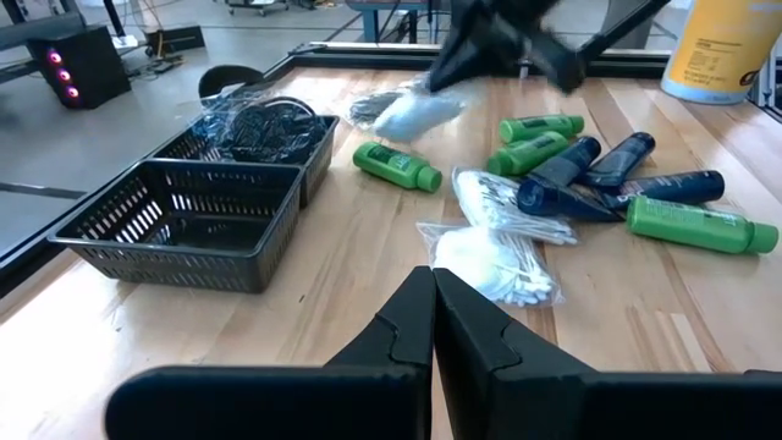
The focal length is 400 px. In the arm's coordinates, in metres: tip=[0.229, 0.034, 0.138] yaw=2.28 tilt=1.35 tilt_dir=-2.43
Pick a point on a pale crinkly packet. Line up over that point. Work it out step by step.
Pale crinkly packet: pixel (409, 113)
Where the gripper would land: below the picture
Offset right in the picture ≈ 0.005 m
Offset up in the picture ≈ 0.312 m
Picture right, in the arm's axes = (cos(yaw), sin(yaw)) = (cos(2.28), sin(2.28)) = (-0.651, 0.759)
Picture up, in the arm's axes = (-sin(yaw), cos(yaw)) = (-0.759, -0.651)
Move = offset right * picture right + offset up * picture up = 0.005 * (-0.651, 0.759) + 0.312 * (-0.759, -0.651) = (-0.240, -0.199) m
Goal = tip + move = (0.229, 0.034) + (-0.240, -0.199) = (-0.011, -0.165) m
Length of the move = sqrt((-0.240)^2 + (-0.199)^2) = 0.312 m
Lined up before the move (within 0.02 m)? 0.312 >= 0.02, so no
